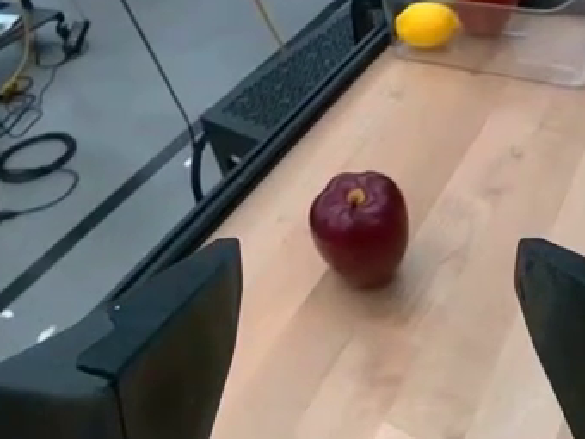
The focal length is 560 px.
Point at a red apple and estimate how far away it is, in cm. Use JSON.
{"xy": [360, 226], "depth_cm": 36.8}
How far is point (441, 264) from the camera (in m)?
0.425
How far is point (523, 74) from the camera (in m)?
0.581
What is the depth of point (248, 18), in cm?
276.6
